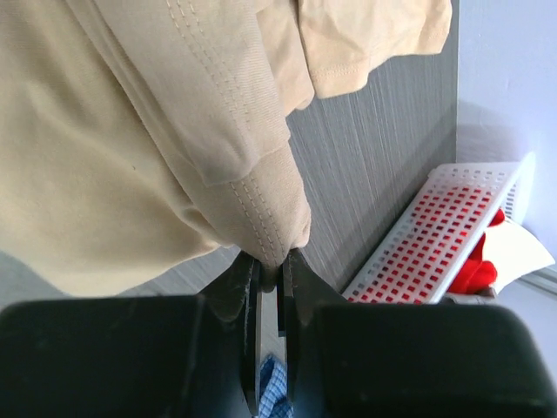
Operator: I'd like the distance from the camera to point (31,138).
A. 28 cm
B. 14 cm
Robot: B
Operator: How far is point (328,62) from me, looking through this camera?
A. 230 cm
B. 25 cm
C. 109 cm
D. 52 cm
Robot: B
Operator: Which is further into the scene, point (395,360) or point (291,118)?
A. point (291,118)
B. point (395,360)
Robot: A
Operator: I'm trying to tell which is farther from the camera, point (311,93) or point (513,126).
A. point (513,126)
B. point (311,93)
Robot: A
